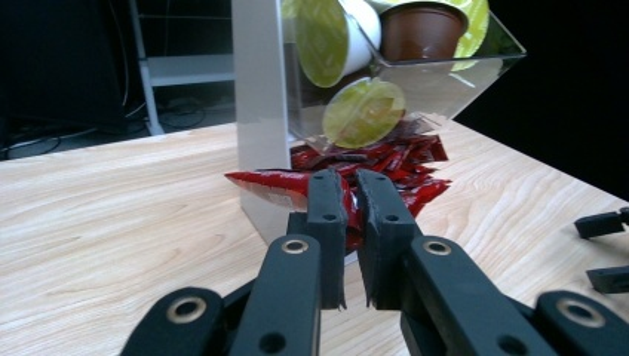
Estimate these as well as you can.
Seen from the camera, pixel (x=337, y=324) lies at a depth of 26 cm.
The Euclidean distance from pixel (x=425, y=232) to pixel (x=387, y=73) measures 24 cm.
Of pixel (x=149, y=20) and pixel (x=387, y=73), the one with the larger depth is pixel (x=149, y=20).
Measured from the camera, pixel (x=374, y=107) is 20 cm away.
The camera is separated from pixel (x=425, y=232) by 36 cm.
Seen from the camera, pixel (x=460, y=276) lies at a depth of 6 cm.
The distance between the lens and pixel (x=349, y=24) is 16 cm.
